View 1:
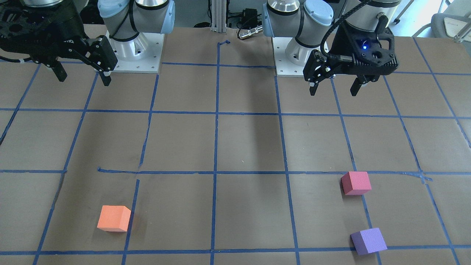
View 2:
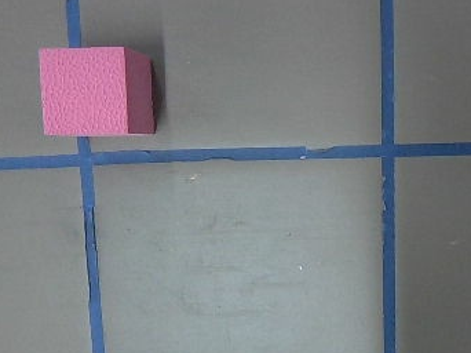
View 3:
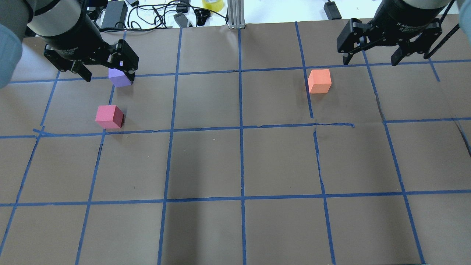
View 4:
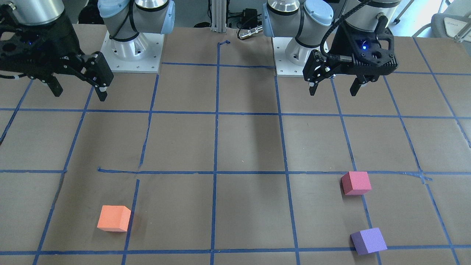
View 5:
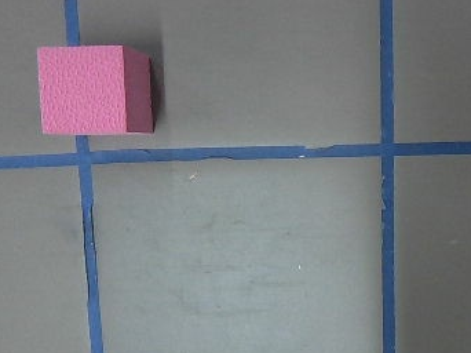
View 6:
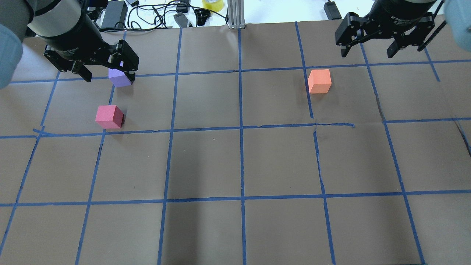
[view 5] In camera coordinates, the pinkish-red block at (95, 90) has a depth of 442 mm.
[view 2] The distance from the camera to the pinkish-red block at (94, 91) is 443 mm.
